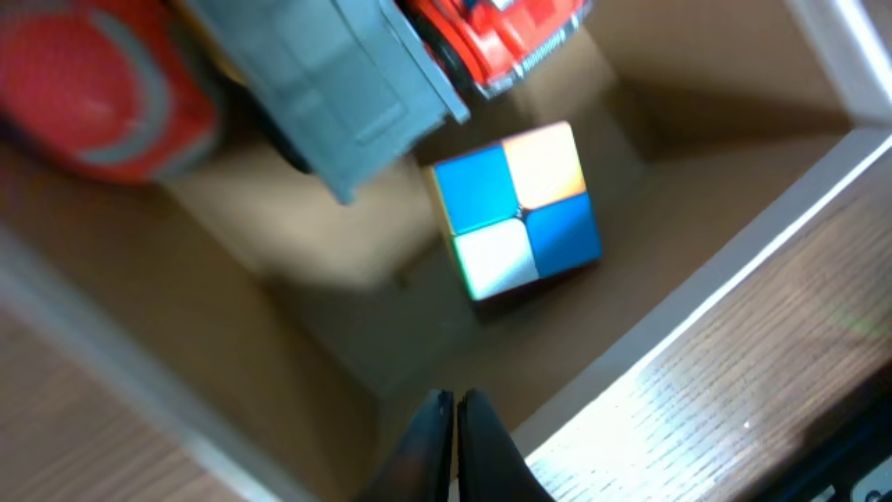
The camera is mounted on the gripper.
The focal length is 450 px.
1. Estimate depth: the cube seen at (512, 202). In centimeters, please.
Depth: 15.4 cm.
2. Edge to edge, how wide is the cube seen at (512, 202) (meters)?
About 0.050 m.
